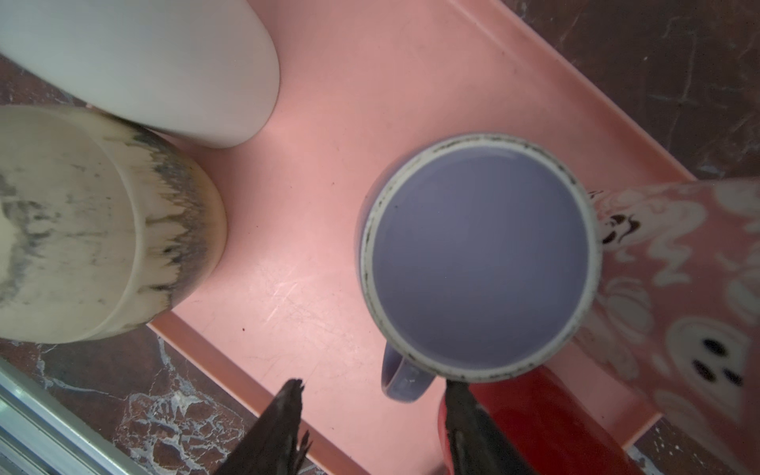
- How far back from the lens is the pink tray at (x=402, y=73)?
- Somewhere near 15.9 cm.
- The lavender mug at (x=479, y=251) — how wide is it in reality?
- I'd estimate 7.3 cm.
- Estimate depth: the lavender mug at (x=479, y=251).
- I'd estimate 8.4 cm.
